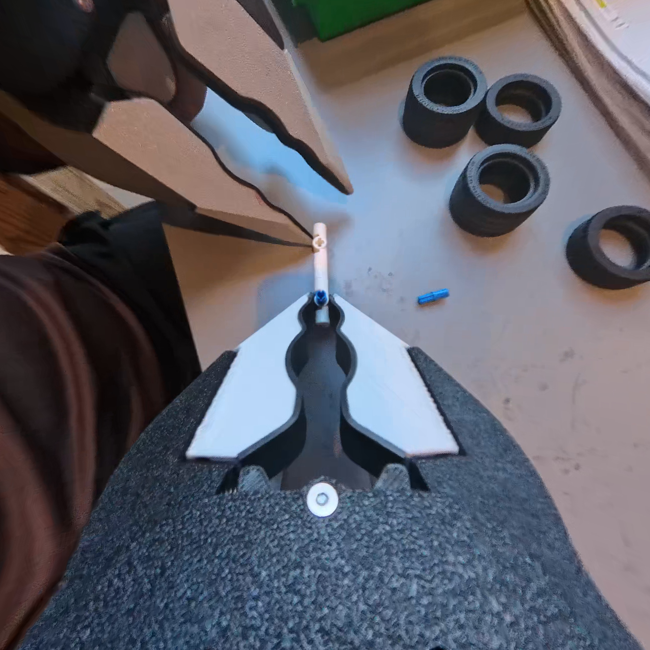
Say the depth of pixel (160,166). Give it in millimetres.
The depth is 112 millimetres.
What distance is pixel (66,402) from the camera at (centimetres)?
16.2 centimetres.
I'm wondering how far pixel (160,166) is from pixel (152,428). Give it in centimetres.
approx 10.4 centimetres
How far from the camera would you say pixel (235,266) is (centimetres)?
Close to 16.4 centimetres.
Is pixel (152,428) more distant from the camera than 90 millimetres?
No
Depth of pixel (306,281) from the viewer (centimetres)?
The camera is 15.9 centimetres from pixel (306,281).
